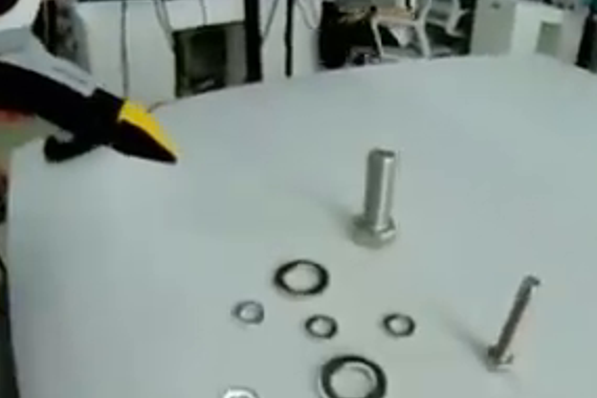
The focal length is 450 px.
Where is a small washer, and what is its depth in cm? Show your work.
Pixel: (285, 271)
Endpoints: (275, 278), (327, 278)
Size in the image = 327 - 275 = 52 px
Actual size ≈ 3.3 cm
Distance from the camera = focal length * actual size / size in the image = 450 * 3.3 / 52 = 28.6 cm
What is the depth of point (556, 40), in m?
2.94
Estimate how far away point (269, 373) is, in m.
0.22
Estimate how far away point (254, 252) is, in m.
0.30
